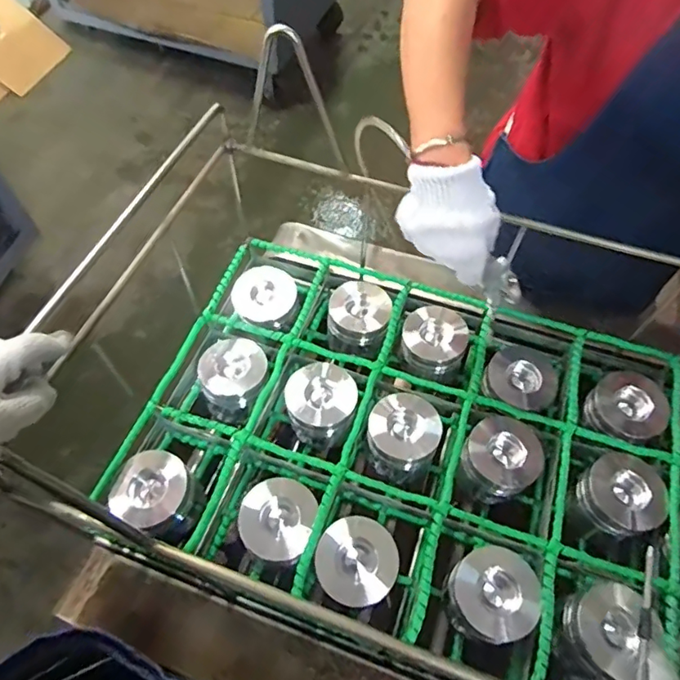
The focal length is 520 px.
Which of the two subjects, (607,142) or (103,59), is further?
(103,59)

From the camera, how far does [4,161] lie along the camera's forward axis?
6.582 ft

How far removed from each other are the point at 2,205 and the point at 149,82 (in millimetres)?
1050

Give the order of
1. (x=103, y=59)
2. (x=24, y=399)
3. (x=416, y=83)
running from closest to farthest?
(x=24, y=399), (x=416, y=83), (x=103, y=59)

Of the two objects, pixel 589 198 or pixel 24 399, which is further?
pixel 589 198

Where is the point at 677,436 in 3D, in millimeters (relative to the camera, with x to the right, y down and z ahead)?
(440, 125, 675)

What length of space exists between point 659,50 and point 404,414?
48.5 cm

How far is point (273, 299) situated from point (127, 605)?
44.2cm

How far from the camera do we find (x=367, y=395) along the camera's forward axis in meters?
0.69

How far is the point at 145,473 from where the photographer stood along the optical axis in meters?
0.64

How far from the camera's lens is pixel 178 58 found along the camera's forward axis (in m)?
2.21

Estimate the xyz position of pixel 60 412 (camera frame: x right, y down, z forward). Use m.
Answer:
(-0.795, 0.205, 1.472)

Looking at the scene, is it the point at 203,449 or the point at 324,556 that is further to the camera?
the point at 203,449

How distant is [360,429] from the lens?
68.0 cm

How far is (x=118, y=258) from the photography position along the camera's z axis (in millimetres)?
1700

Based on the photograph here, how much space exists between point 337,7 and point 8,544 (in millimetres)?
2504

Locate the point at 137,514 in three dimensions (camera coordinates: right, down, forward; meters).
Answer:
(-0.239, 0.206, 0.613)

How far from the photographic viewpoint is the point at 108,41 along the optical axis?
2284 mm

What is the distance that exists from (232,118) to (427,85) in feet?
6.62

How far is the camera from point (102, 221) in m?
1.98

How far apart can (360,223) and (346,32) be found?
122.4 cm

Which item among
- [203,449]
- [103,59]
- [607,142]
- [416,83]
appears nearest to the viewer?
[416,83]

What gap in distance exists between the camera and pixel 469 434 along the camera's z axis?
68.4cm
